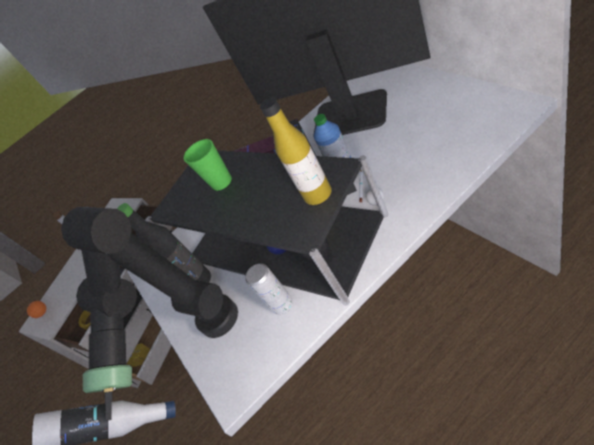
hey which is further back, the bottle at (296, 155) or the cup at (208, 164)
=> cup
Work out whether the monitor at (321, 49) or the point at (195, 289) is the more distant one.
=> monitor at (321, 49)
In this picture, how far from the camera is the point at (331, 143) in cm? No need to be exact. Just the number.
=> 114
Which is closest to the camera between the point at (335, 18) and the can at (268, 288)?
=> can at (268, 288)
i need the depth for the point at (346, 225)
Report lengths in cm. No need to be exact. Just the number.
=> 106
